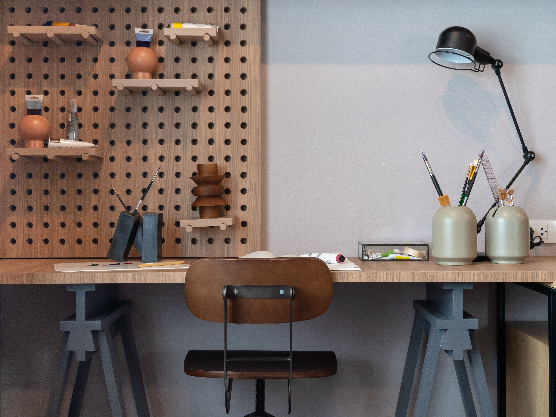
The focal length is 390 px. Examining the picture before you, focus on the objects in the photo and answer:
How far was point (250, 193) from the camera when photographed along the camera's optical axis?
5.02 ft

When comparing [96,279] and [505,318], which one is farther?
[505,318]

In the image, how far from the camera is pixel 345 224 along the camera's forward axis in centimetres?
158

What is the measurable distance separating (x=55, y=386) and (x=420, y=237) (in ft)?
4.56

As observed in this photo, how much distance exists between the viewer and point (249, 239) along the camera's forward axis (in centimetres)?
153

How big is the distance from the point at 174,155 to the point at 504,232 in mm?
1192

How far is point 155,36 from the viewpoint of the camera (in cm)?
154

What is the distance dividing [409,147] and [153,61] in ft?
3.40

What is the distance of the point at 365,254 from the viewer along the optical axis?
4.62 feet

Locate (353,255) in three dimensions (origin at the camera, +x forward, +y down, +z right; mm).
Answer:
(1574, 188, 302)

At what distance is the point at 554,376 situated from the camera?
1092 mm

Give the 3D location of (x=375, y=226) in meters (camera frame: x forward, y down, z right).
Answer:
(1.58, 0.07, 0.39)

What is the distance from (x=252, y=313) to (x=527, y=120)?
1355 millimetres

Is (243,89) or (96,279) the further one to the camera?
(243,89)

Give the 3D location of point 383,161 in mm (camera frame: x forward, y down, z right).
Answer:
(1579, -186, 422)

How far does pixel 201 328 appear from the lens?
1583 mm

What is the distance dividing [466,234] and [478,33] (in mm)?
883

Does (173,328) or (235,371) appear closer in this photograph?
(235,371)

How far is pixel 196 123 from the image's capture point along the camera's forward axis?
1.54 meters

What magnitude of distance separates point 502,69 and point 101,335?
1.75 metres

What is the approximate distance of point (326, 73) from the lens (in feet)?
5.18
